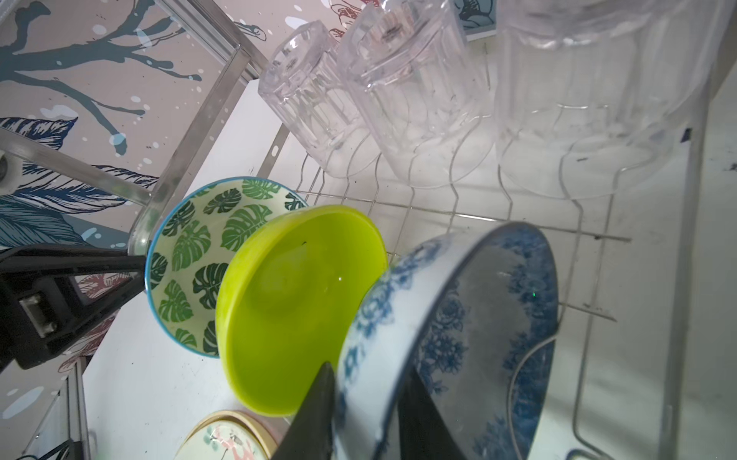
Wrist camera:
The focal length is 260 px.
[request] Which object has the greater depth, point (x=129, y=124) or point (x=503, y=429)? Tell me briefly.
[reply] Point (x=129, y=124) is more distant.
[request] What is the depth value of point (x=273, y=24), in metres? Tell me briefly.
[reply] About 0.504 m from the camera.
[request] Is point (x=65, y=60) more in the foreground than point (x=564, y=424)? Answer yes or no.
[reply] No.
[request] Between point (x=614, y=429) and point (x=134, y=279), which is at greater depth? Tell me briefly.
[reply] Point (x=134, y=279), it's more distant.
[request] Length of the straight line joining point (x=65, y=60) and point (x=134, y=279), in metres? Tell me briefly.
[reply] About 0.548 m.
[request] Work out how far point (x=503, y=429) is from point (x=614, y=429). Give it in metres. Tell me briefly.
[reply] That's roughly 0.067 m.
